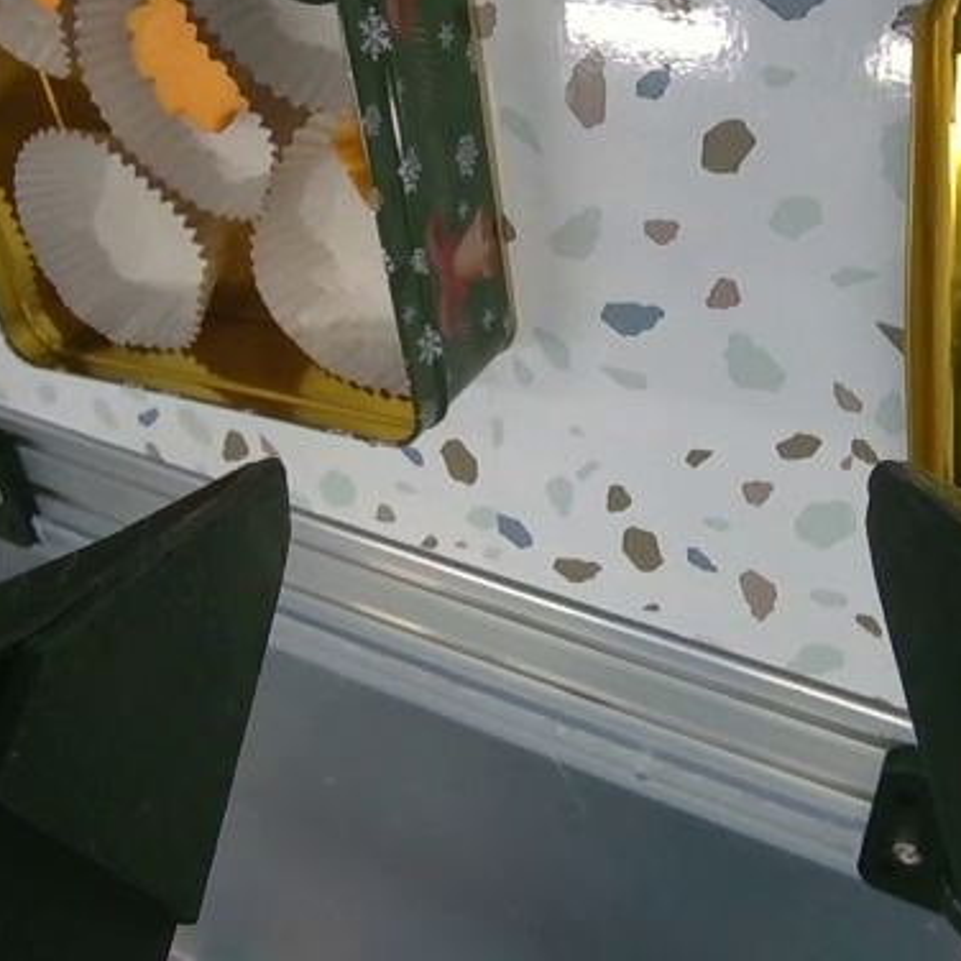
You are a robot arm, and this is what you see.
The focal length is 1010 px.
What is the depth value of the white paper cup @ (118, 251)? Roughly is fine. About 34 cm.
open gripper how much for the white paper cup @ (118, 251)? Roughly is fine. About 8 cm.
